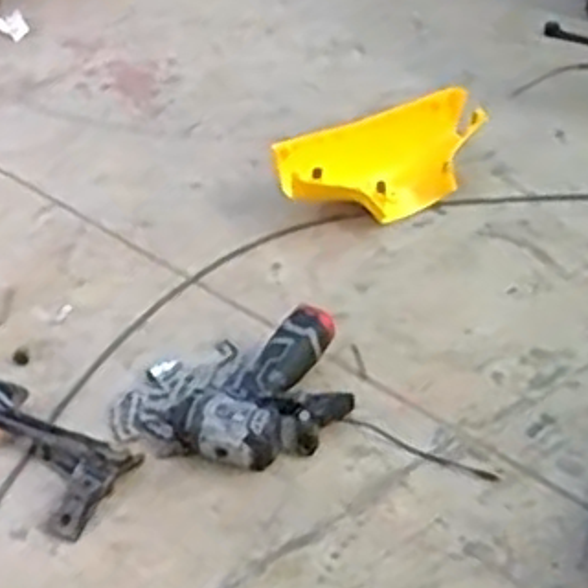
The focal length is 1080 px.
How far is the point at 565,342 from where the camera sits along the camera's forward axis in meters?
1.205

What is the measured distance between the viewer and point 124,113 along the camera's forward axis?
5.545ft

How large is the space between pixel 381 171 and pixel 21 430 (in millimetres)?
571

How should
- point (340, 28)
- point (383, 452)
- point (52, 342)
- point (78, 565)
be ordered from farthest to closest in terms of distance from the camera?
1. point (340, 28)
2. point (52, 342)
3. point (383, 452)
4. point (78, 565)

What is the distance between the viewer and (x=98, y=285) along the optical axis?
132.9 cm

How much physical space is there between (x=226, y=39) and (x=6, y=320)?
0.810 m

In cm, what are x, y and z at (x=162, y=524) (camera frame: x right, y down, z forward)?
(-12.3, 21.4, 101.9)

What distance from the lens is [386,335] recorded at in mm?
1247

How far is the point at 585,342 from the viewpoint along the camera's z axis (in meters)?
1.198

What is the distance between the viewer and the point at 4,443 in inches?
43.41

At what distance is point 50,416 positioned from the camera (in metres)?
1.148

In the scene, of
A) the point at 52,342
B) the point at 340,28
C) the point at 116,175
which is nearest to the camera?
the point at 52,342

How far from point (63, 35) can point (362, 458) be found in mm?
1209

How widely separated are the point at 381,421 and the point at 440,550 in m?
0.167

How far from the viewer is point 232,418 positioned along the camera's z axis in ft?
3.471

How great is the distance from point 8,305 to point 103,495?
0.347 meters

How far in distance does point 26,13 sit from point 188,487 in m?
1.342

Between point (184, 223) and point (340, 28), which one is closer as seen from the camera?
point (184, 223)

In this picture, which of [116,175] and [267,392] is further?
[116,175]

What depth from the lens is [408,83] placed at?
1.745 meters

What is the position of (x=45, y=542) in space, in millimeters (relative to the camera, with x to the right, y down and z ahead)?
(-230, 229, 1008)

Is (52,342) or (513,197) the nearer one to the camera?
(52,342)

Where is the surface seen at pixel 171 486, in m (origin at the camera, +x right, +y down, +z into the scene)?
(-0.119, 0.186, 1.059)
